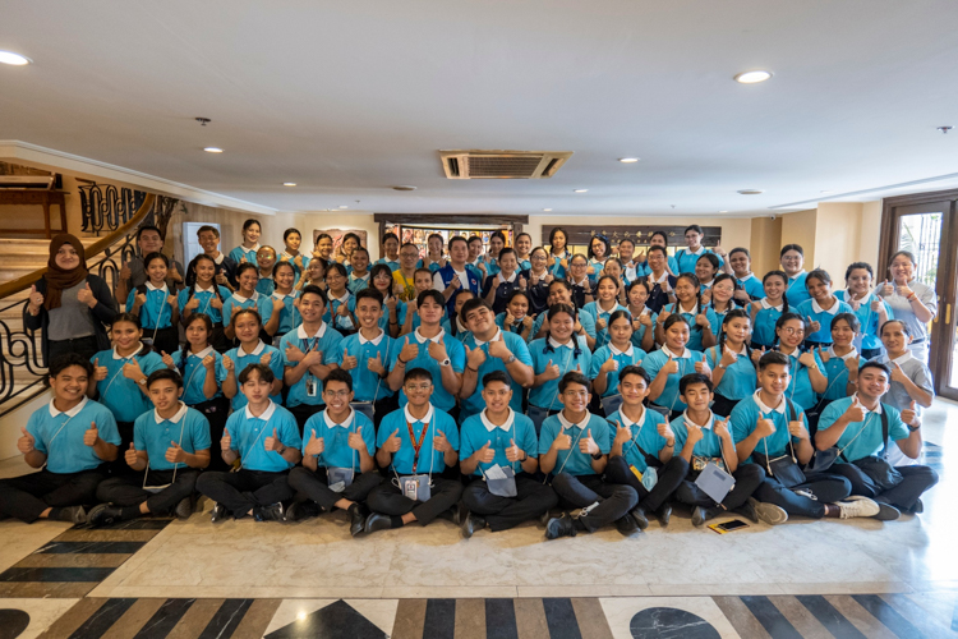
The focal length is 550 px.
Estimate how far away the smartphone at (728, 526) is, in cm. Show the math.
Edges: (712, 530), (745, 522)
Real span across the line of sight ≈ 21.7 cm
Span in the image = sqrt((745 - 712)^2 + (530 - 522)^2) = 34 px
Depth = focal length * real span / span in the image = 550 * 21.7 / 34 = 351.0 cm
